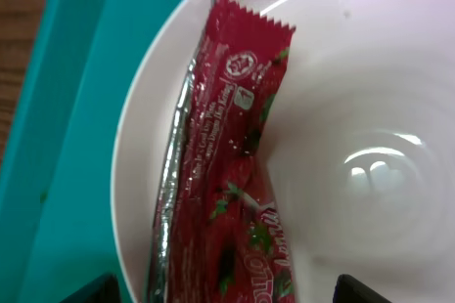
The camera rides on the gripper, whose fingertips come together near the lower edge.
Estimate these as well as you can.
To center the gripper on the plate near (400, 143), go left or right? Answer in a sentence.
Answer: Relative to the gripper, the plate near (400, 143) is on the right.
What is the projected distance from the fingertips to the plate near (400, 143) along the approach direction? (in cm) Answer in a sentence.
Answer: To be level with the plate near (400, 143), the gripper must still advance 3.6 centimeters.
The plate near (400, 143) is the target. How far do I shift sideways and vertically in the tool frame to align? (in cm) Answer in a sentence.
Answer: Aligning the claw with the plate near (400, 143) in the end effector's frame takes 6.2 centimeters right and 3.5 centimeters up.
